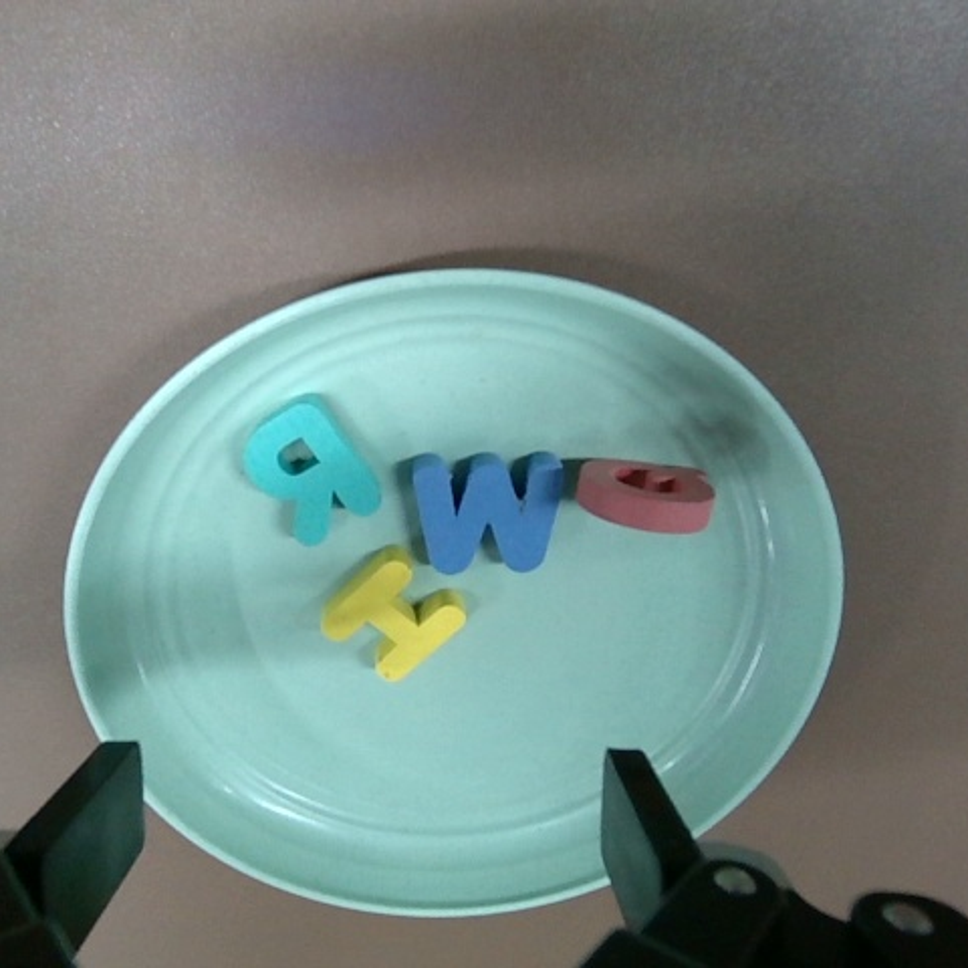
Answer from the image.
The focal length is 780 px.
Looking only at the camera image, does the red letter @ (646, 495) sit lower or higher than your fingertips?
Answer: higher
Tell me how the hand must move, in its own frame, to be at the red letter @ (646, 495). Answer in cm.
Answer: right: 6.2 cm / up: 6.0 cm / forward: 2.1 cm
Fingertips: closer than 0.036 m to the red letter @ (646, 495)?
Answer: no
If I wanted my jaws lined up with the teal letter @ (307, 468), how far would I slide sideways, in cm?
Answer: left: 1.9 cm
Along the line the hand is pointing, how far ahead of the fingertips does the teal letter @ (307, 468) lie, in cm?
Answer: around 3.9 cm
